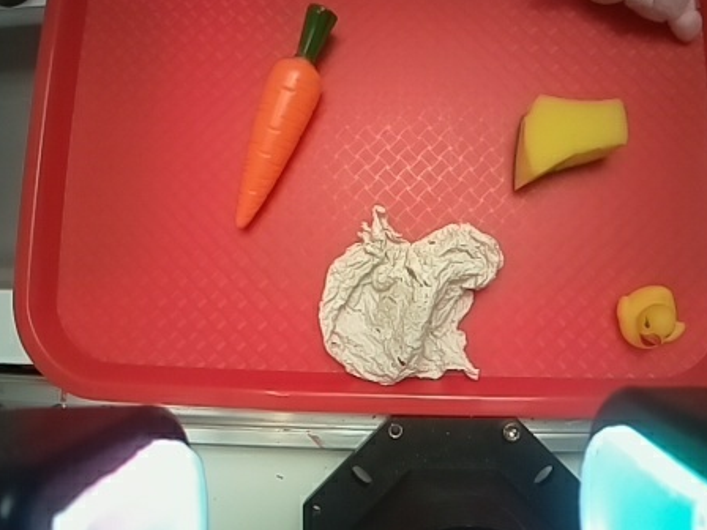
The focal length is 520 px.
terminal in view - no
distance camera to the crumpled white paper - 11 inches
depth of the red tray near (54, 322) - 12 inches
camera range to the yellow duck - 10 inches
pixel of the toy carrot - (281, 119)
